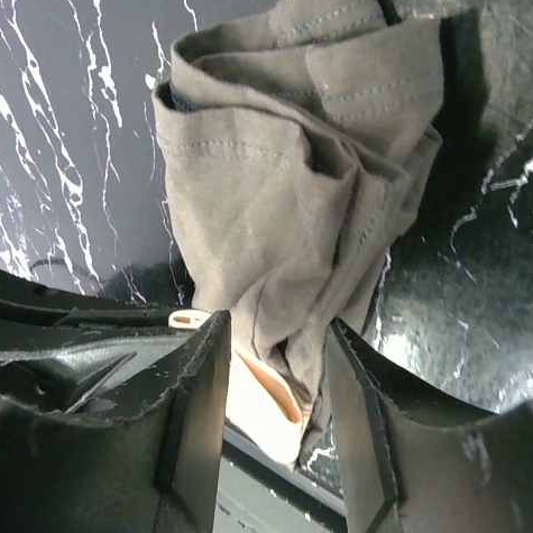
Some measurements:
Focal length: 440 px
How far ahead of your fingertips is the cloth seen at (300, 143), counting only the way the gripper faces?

2.1 centimeters

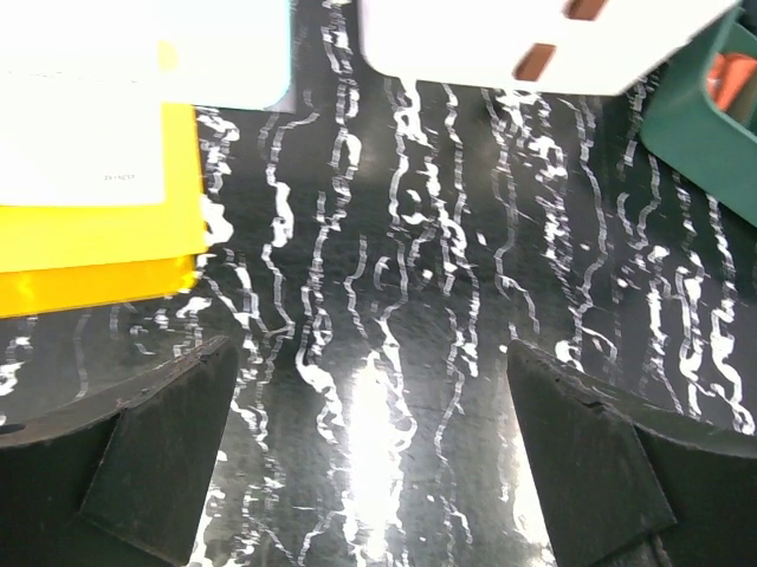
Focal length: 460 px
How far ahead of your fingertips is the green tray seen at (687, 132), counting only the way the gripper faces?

28.4 centimeters

